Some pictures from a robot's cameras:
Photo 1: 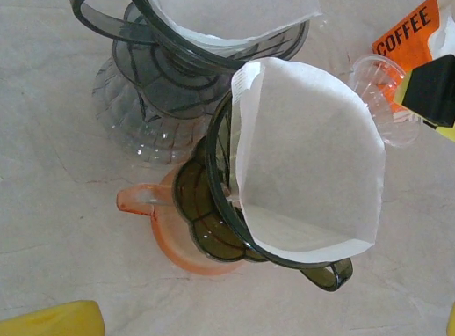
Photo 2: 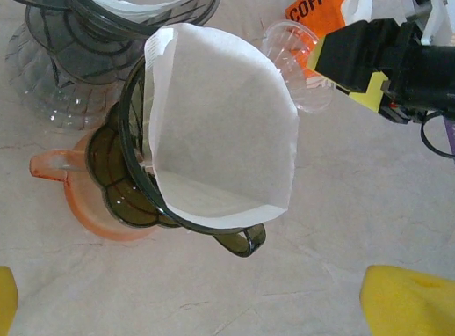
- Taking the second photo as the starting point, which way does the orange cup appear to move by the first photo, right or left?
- right
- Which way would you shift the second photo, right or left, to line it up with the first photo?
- right
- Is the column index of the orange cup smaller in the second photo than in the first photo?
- yes
